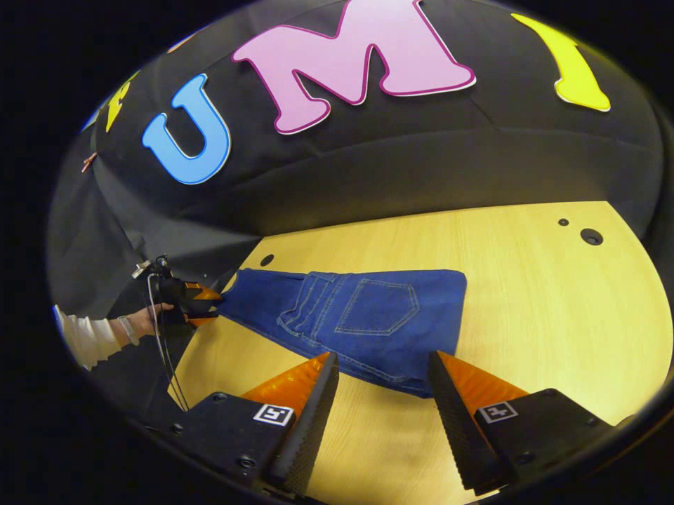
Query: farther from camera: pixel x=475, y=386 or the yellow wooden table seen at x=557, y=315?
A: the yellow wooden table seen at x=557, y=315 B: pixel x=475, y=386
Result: A
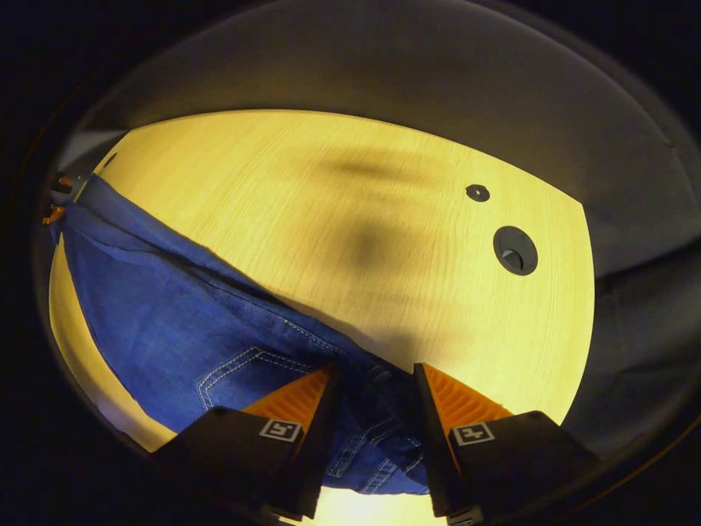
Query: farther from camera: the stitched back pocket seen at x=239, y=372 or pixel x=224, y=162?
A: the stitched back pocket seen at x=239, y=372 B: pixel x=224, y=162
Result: B
